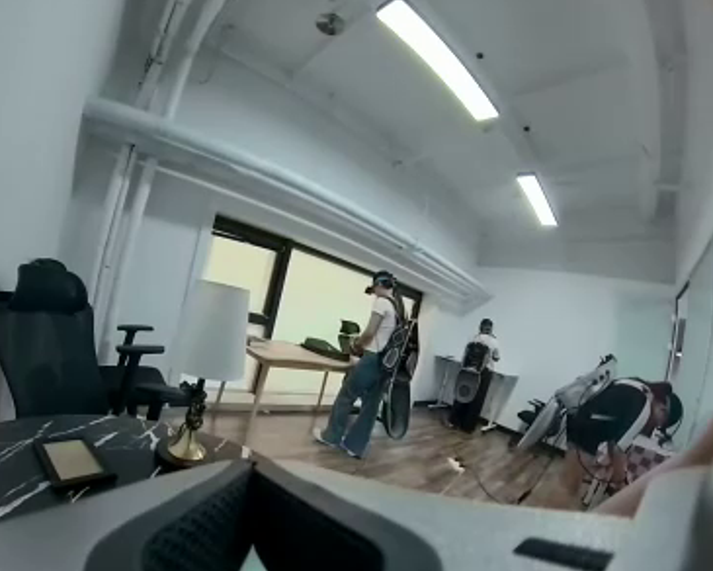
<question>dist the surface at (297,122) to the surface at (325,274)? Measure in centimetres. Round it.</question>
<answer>168cm</answer>
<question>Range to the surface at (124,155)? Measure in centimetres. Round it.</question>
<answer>152cm</answer>
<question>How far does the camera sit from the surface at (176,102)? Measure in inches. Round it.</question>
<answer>61in</answer>
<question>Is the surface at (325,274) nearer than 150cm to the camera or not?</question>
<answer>No</answer>
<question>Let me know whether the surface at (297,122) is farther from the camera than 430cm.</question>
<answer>No</answer>
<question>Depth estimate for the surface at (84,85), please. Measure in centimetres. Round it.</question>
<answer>98cm</answer>
